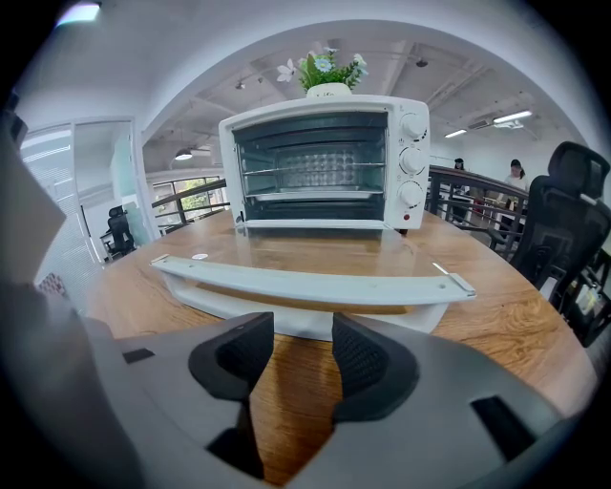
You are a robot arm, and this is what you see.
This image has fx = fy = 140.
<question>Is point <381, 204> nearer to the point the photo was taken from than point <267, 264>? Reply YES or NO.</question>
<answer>NO</answer>
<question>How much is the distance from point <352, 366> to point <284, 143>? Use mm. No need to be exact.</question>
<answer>About 437 mm</answer>
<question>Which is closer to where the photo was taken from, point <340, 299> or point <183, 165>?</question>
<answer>Point <340, 299></answer>
